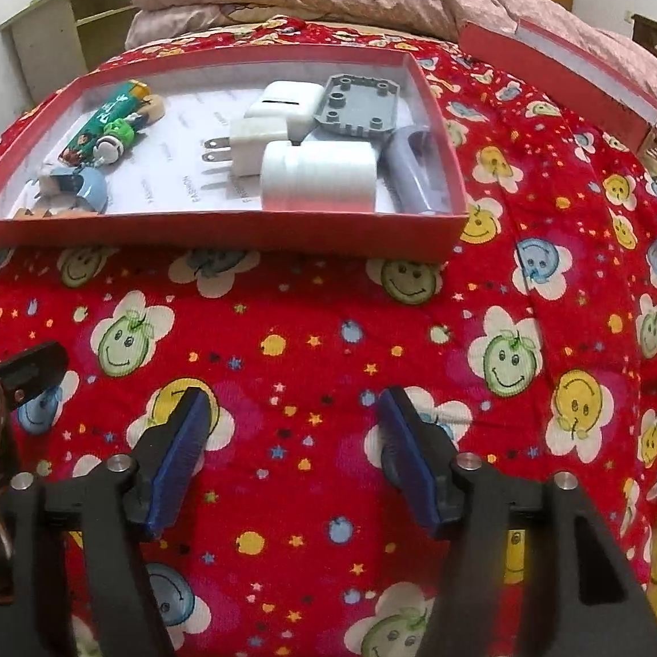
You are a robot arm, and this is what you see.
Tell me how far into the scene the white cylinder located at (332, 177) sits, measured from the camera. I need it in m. ~0.123 m
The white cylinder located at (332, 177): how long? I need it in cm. ~4.3 cm
